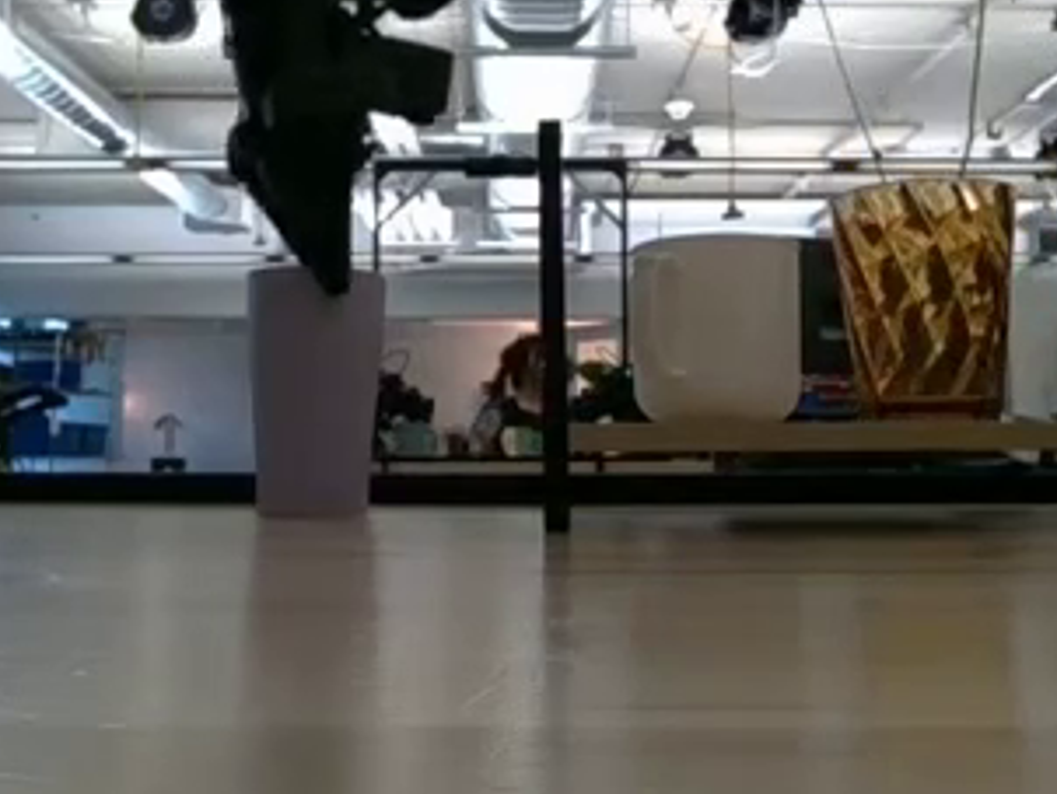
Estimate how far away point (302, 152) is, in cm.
55.3
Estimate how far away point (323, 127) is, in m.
0.556
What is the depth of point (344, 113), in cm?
50.9
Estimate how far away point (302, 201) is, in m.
0.570
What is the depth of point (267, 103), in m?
0.504
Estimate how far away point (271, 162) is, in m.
0.550
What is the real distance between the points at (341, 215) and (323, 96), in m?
0.086
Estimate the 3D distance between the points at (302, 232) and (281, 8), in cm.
11.2
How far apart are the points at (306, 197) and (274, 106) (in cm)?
7.7
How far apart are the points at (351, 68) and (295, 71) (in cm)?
2.5
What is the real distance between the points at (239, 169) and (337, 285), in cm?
10.6
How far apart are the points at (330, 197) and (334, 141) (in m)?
0.032
